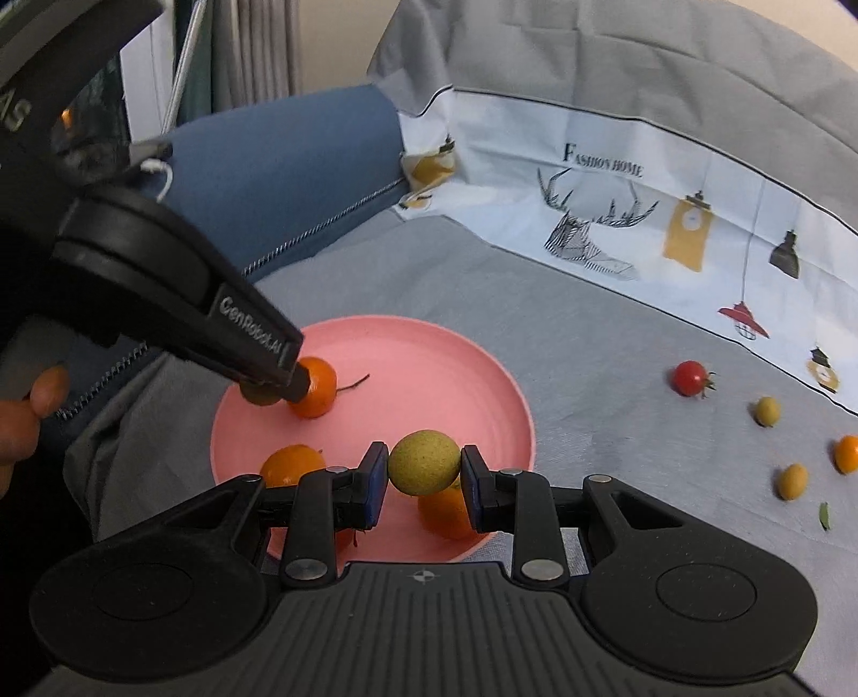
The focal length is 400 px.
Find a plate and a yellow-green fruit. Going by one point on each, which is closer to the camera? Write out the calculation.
Plate: pixel (430, 376), depth: about 29.2 cm
Yellow-green fruit: pixel (424, 460), depth: about 13.0 cm
Compare the depths: 13.0 < 29.2
Answer: yellow-green fruit
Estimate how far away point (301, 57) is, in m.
0.774
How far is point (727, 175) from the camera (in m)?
0.392
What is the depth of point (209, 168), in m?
0.276
